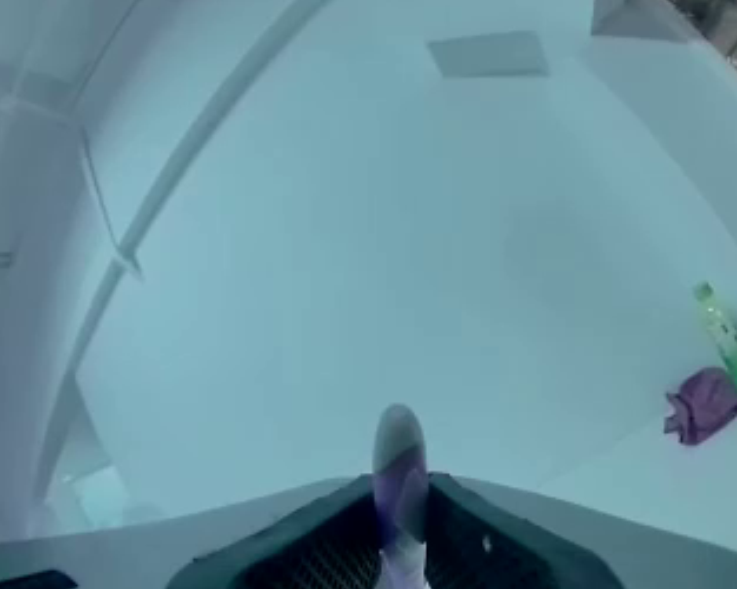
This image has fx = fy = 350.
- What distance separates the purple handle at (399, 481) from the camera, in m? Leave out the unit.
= 0.091
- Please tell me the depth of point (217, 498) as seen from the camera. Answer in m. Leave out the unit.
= 1.140
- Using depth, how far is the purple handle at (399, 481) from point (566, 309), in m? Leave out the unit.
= 0.660
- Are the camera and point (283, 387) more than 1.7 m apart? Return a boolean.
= False
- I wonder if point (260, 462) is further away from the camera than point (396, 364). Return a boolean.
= True
